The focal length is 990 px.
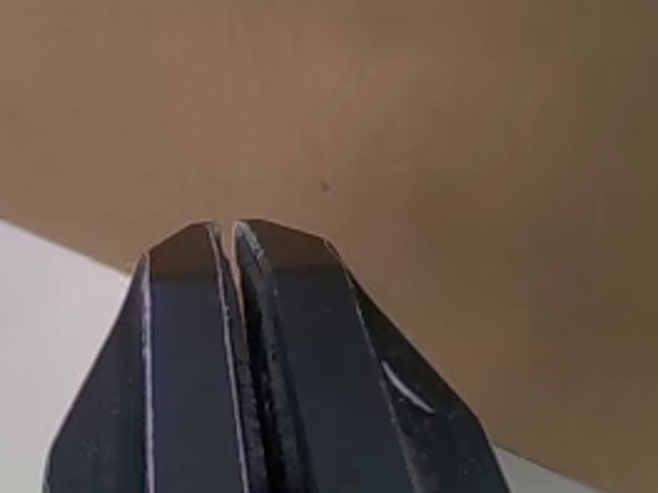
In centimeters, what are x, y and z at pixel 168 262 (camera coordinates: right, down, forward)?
(-1.4, 0.1, 8.4)

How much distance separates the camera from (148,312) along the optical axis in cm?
7.7

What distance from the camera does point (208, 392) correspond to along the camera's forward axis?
71 millimetres

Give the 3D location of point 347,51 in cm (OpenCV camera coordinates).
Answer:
(0.2, -2.7, 13.8)

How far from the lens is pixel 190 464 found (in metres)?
0.07

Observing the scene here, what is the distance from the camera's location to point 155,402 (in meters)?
0.07

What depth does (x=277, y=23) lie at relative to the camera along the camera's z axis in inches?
5.62

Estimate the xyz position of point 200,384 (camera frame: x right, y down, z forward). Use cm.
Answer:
(-0.9, 1.0, 7.1)

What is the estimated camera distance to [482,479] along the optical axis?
69 millimetres

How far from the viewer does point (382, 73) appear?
0.14 metres

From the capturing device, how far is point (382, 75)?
0.442 feet

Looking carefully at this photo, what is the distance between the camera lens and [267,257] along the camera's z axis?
83 millimetres

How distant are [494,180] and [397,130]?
15 millimetres
